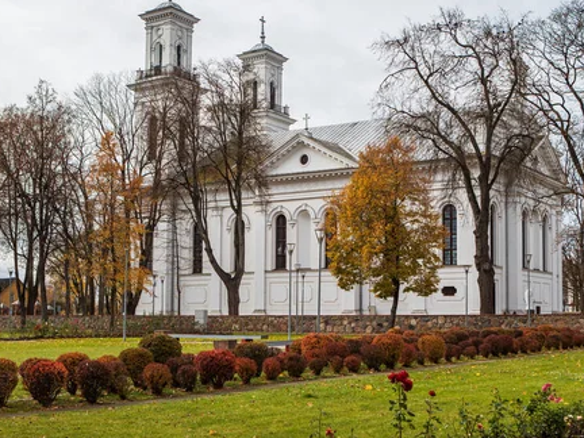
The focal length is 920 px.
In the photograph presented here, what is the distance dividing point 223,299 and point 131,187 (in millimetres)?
15487

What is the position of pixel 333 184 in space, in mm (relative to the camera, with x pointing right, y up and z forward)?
(2611, 2183, 58352)

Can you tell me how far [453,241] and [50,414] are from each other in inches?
1716

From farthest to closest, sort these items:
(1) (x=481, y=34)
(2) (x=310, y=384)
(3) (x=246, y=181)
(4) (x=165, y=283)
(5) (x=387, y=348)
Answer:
(4) (x=165, y=283) > (3) (x=246, y=181) > (1) (x=481, y=34) > (5) (x=387, y=348) > (2) (x=310, y=384)

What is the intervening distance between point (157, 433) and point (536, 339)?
17.4 m

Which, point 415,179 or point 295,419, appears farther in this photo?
point 415,179

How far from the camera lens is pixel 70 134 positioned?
5059 cm

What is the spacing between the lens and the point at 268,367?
684 inches

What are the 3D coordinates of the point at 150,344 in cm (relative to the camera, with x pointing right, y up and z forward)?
(-273, -242, 1804)

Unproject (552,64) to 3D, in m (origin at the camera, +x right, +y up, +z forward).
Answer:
(10.72, 6.37, 37.60)

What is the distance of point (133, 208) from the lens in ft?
161

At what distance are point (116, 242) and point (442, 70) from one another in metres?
19.3

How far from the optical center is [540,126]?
37.5 meters

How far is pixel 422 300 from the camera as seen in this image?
5399cm

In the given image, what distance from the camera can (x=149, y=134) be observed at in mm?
53722

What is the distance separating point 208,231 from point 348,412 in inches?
2046

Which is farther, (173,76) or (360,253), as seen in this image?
(173,76)

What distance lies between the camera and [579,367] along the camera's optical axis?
64.1ft

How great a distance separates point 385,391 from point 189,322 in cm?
3252

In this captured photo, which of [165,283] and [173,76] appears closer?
[173,76]

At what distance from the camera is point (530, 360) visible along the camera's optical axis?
871 inches

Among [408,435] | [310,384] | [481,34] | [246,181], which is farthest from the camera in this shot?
[246,181]

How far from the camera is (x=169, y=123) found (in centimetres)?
5032
